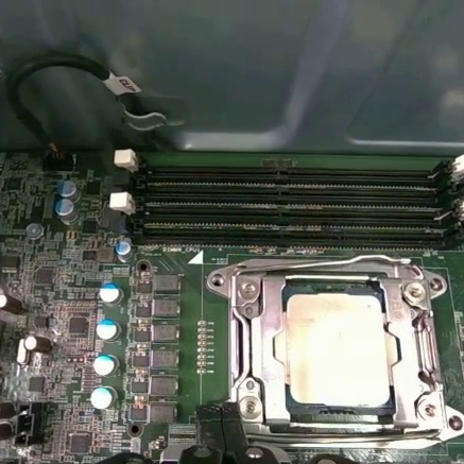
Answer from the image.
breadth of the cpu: 44 mm.
